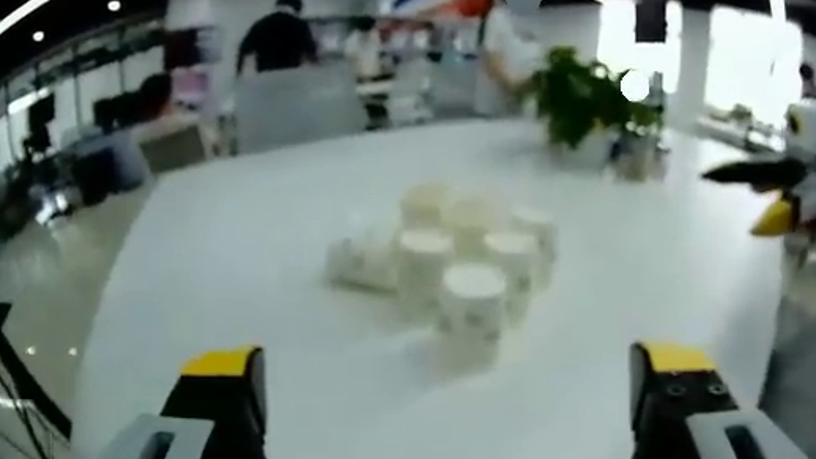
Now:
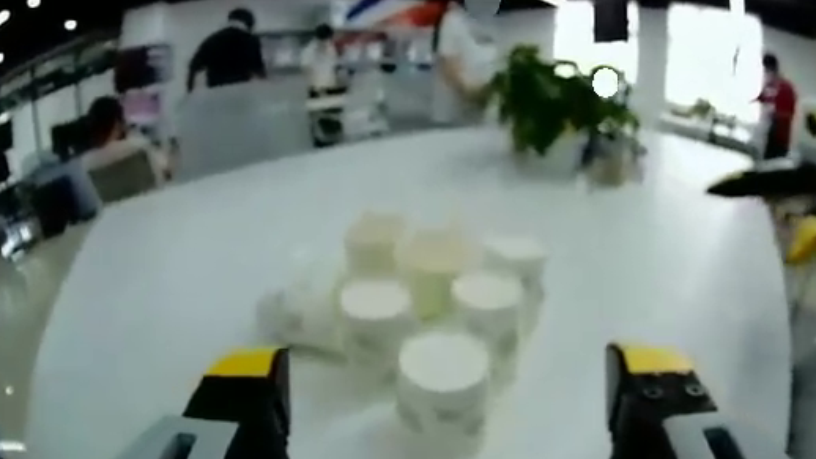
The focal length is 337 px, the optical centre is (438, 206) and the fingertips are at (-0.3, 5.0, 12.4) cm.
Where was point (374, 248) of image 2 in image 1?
[424, 209]
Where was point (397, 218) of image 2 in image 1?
[442, 188]
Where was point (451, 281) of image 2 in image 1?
[483, 234]
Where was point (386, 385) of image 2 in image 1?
[428, 310]
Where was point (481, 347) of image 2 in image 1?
[501, 280]
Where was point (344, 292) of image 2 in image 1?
[400, 238]
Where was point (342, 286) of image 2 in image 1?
[398, 235]
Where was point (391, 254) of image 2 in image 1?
[437, 214]
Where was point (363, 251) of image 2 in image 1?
[414, 210]
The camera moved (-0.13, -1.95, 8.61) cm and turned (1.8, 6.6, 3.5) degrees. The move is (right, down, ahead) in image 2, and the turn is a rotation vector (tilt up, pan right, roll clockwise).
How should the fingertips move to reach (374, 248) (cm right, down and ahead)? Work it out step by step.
Same point in image 1: (424, 209)
Lens distortion: small
Without the rotation = (424, 209) rotated by (-1.8, -6.6, -3.5) degrees = (385, 222)
Parallax in y = 222 - 248 = -26 px
Pixels from centre = 222 - 206 = 16 px
Depth = (focal length * move down - pixels from centre * move ahead) / parallax = (337 * (-1.95) - 16 * 8.61) / (-26) = (-657.15 - 137.76) / (-26) = -794.91 / (-26) = 30.6 cm
Right of the camera = (x - centre x) * depth / focal length = (374 - 438) * 30.6 / 337 = -5.8 cm
Down from the camera = (y - centre y) * depth / focal length = (248 - 206) * 30.6 / 337 = 3.8 cm
From the fingertips = (right, down, depth) - fingertips = (-5.8, 3.8, 30.6) - (-0.3, 5.0, 12.4) = (-5.5, -1.2, 18.2) cm
Would the fingertips close on that exact spot? no
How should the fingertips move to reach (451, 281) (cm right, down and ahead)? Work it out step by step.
Same point in image 1: (483, 234)
Lens distortion: small
Without the rotation = (483, 234) rotated by (-1.8, -6.6, -3.5) degrees = (446, 243)
Parallax in y = 243 - 281 = -38 px
Pixels from centre = 243 - 206 = 37 px
Depth = (focal length * move down - pixels from centre * move ahead) / parallax = (337 * (-1.95) - 37 * 8.61) / (-38) = (-657.15 - 318.57) / (-38) = -975.72 / (-38) = 25.7 cm
Right of the camera = (x - centre x) * depth / focal length = (451 - 438) * 25.7 / 337 = 1.0 cm
Down from the camera = (y - centre y) * depth / focal length = (281 - 206) * 25.7 / 337 = 5.7 cm
From the fingertips = (right, down, depth) - fingertips = (1.0, 5.7, 25.7) - (-0.3, 5.0, 12.4) = (1.3, 0.7, 13.3) cm
Would the fingertips close on that exact spot? no
